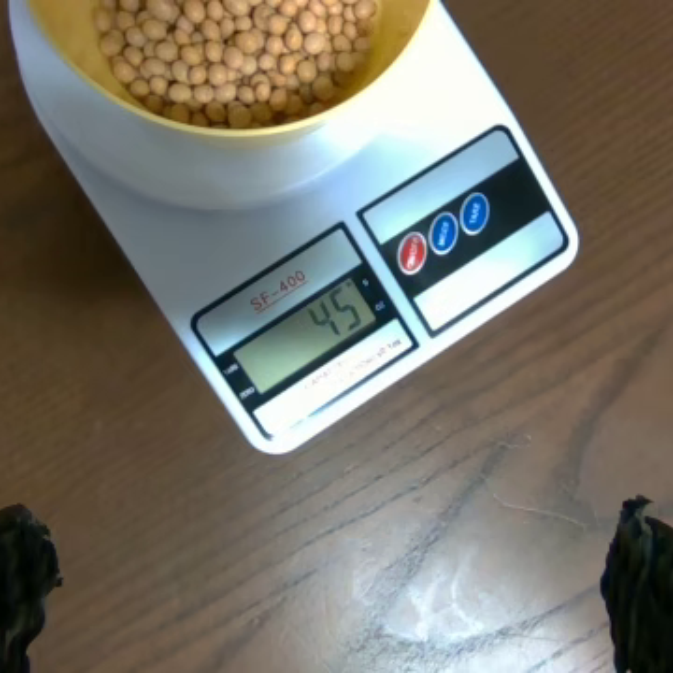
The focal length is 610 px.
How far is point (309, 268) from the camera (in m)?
0.224
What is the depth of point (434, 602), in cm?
24.5
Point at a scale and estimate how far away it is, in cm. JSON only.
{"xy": [322, 281], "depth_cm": 22.5}
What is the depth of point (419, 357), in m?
0.232
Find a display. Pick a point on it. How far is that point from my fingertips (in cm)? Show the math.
Where the fingertips would meet: pixel (328, 551), depth ~ 9.5 cm
Display: pixel (311, 333), depth ~ 22.6 cm
Ahead = object depth - fingertip depth = 22.6 - 9.5 = 13.1 cm
Right of the fingertips ~ -0.8 cm
Down from the fingertips ~ -3.5 cm
Total distance = sqrt(ahead**2 + right**2 + down**2) = sqrt(13.1**2 + (-0.8)**2 + (-3.5)**2) = 13.6 cm
